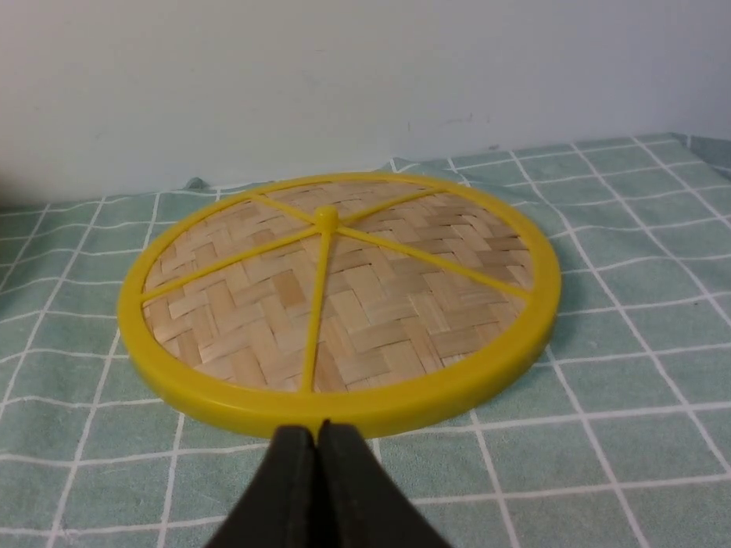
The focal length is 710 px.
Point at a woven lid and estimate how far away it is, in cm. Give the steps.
Pixel: (334, 286)
Opposite edges: (140, 307), (535, 265)
Size in pixels = √((535 − 140)² + (307 − 265)²) = 397 px
True size ≈ 21.0 cm
Distance = focal length × true size / size in pixels = 710 × 21.0 / 397 = 37.6 cm
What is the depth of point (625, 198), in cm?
45.2
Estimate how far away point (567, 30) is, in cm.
47.4
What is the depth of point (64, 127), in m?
0.505
